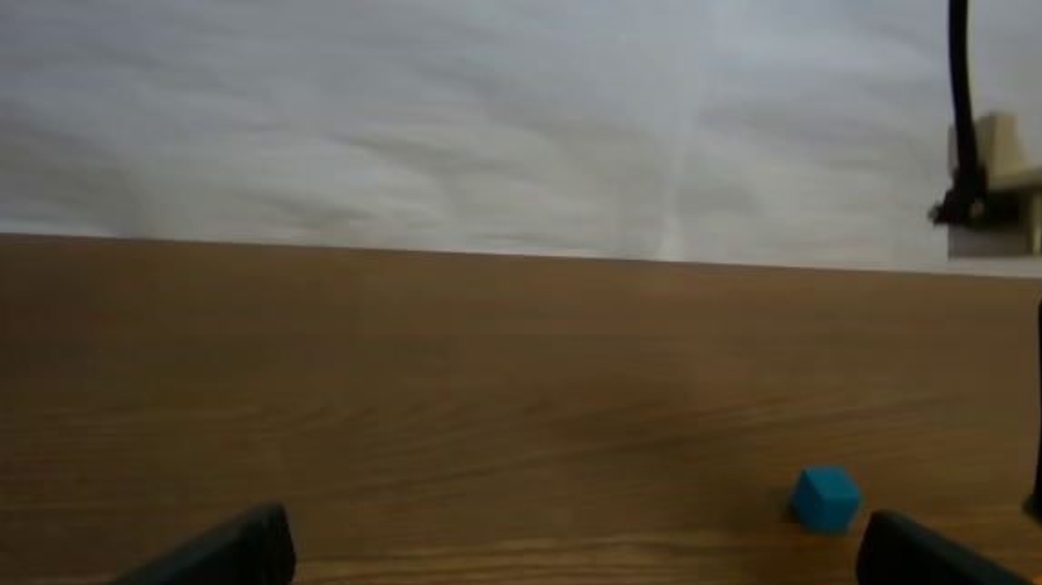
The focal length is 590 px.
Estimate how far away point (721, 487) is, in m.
0.371
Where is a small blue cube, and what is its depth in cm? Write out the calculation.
Pixel: (826, 496)
Edge pixels: (825, 467), (825, 531)
Size in pixels = 531 - 467 = 64 px
Actual size ~ 3.7 cm
Depth = focal length * actual size / size in pixels = 590 * 3.7 / 64 = 34.1 cm
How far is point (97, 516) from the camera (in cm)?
29.5
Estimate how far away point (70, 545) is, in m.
0.280
